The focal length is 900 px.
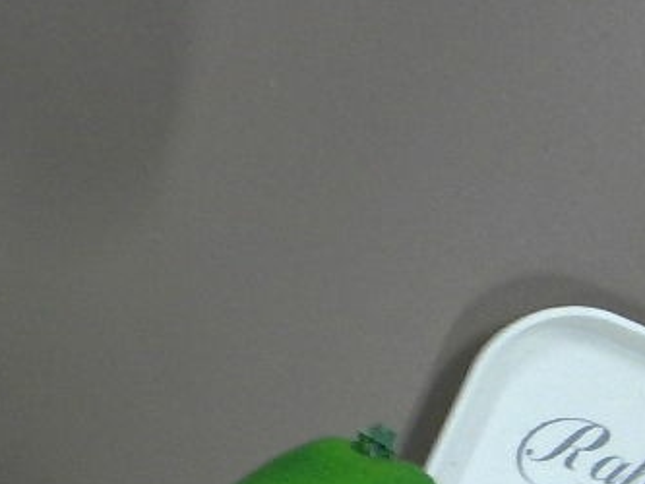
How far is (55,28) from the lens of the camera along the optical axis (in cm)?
28.7

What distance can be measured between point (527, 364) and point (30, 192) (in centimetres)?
17.5

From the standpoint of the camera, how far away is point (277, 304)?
301 millimetres

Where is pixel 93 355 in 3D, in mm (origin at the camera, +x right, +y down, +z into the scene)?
(-76, 38, 296)

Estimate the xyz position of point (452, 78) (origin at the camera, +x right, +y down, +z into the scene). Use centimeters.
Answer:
(4.2, -5.4, 30.2)

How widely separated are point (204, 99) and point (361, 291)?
8.2cm

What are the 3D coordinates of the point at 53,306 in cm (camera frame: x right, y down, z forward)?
(-9.0, 2.2, 29.3)

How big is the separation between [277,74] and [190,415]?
11.7 centimetres

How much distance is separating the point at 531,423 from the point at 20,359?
17.3 centimetres

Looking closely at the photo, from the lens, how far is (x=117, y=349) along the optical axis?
297 millimetres

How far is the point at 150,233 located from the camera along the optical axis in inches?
11.62

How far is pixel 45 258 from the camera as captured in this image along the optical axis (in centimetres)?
29.2

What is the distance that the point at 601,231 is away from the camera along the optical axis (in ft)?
1.021

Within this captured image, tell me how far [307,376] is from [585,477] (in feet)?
0.328

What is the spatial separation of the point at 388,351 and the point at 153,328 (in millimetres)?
79

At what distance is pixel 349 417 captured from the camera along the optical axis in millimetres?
306

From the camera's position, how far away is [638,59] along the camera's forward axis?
0.309m

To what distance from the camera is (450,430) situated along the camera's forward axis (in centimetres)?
29.6

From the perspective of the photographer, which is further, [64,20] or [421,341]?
[421,341]

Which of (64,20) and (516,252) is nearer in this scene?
(64,20)
